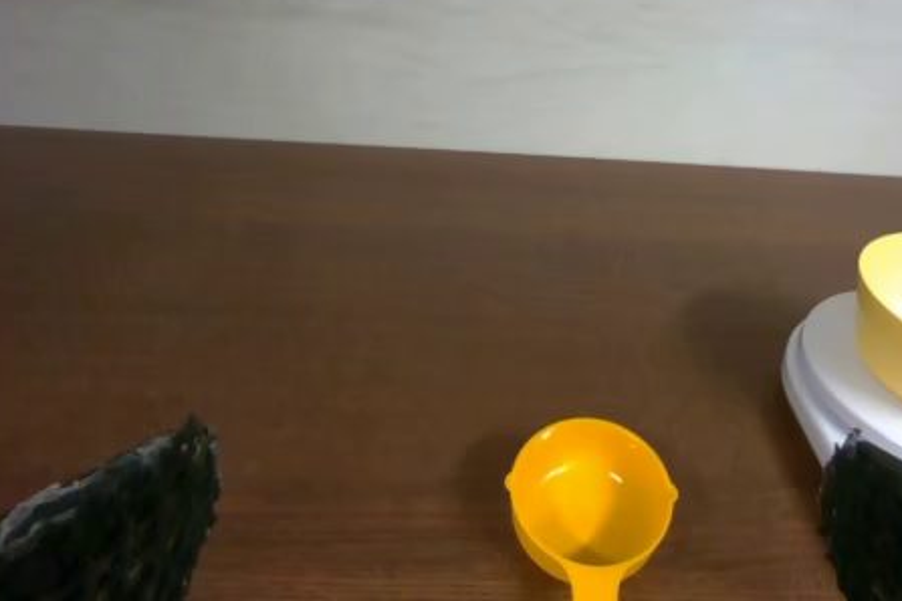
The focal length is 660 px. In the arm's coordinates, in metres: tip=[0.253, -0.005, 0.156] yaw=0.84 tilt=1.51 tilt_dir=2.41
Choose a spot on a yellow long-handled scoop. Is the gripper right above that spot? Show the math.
Yellow long-handled scoop: at (590, 499)
Where the gripper would land: below the picture
Gap right in the picture ~ 0.036 m
Gap up in the picture ~ 0.122 m
Picture right, in the arm's axes = (cos(yaw), sin(yaw)) = (cos(0.84), sin(0.84)) = (0.667, 0.745)
Picture up, in the arm's axes = (-sin(yaw), cos(yaw)) = (-0.745, 0.667)
Move = gap right * picture right + gap up * picture up = 0.036 * (0.667, 0.745) + 0.122 * (-0.745, 0.667) = (-0.067, 0.108) m
New position = tip + move = (0.253, -0.005) + (-0.067, 0.108) = (0.186, 0.103) m
Distance to move = sqrt((-0.067)**2 + 0.108**2) = 0.127 m
Lined up (within 0.02 m)? 0.127 >= 0.02, so no
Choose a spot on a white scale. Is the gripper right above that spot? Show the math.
White scale: at (832, 388)
Where the gripper would land: below the picture
Gap right in the picture ~ 0.157 m
Gap up in the picture ~ 0.174 m
Picture right, in the arm's axes = (cos(yaw), sin(yaw)) = (cos(0.84), sin(0.84)) = (0.667, 0.745)
Picture up, in the arm's axes = (-sin(yaw), cos(yaw)) = (-0.745, 0.667)
Move = gap right * picture right + gap up * picture up = 0.157 * (0.667, 0.745) + 0.174 * (-0.745, 0.667) = (-0.025, 0.233) m
New position = tip + move = (0.253, -0.005) + (-0.025, 0.233) = (0.228, 0.228) m
Distance to move = sqrt((-0.025)**2 + 0.233**2) = 0.234 m
Lined up (within 0.02 m)? 0.234 >= 0.02, so no
